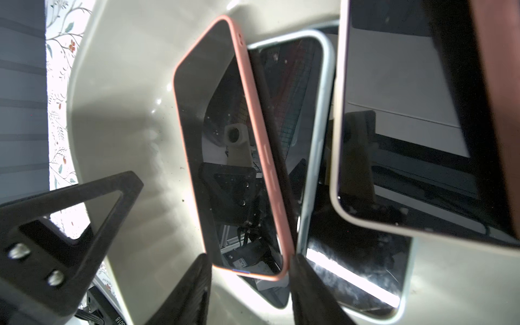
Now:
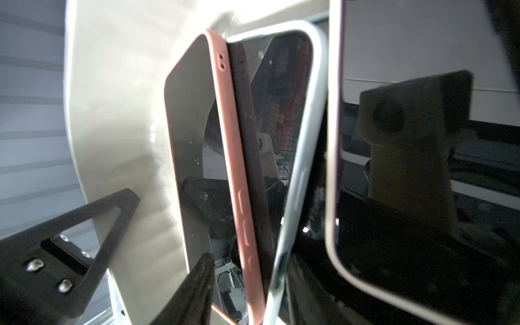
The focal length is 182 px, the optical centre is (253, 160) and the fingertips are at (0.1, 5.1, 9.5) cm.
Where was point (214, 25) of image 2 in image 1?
[233, 12]
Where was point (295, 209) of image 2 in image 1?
[315, 174]
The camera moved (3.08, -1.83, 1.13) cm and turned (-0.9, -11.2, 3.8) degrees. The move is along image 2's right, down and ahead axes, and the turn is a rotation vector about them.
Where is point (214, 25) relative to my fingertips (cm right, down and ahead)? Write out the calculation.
In image 1: (233, 12)
Lens distortion: small
With the camera's turn undone = (233, 12) rotated by (0.9, 11.2, -3.8) degrees = (259, 9)
Shift in x = 259 - 214 = 45 px
Pixels from centre = 259 - 253 = 6 px
Depth = (focal length × move right - pixels from centre × move ahead) / shift = (182 × 3.08 - 6 × 1.13) / 45 = (560.56 - 6.78) / 45 = 553.78 / 45 = 12.3 cm
Right of the camera ≈ -2.7 cm
Down from the camera ≈ -8.5 cm
Offset = (right, down, depth) - fingertips = (-2.7, -8.5, 12.3) - (0.1, 5.1, 9.5) = (-2.8, -13.6, 2.8) cm
Is that point where the fingertips would close? no
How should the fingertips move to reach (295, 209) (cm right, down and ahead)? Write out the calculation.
In image 1: (315, 174)
Lens distortion: small
With the camera's turn undone = (315, 174) rotated by (0.9, 11.2, -3.8) degrees = (359, 167)
Shift in x = 359 - 295 = 64 px
Pixels from centre = 359 - 253 = 106 px
Depth = (focal length × move right - pixels from centre × move ahead) / shift = (182 × 3.08 - 106 × 1.13) / 64 = (560.56 - 119.78) / 64 = 440.78 / 64 = 6.9 cm
Right of the camera ≈ 1.6 cm
Down from the camera ≈ 1.7 cm
Offset = (right, down, depth) - fingertips = (1.6, 1.7, 6.9) - (0.1, 5.1, 9.5) = (1.5, -3.4, -2.6) cm
Is that point where the fingertips would close? no
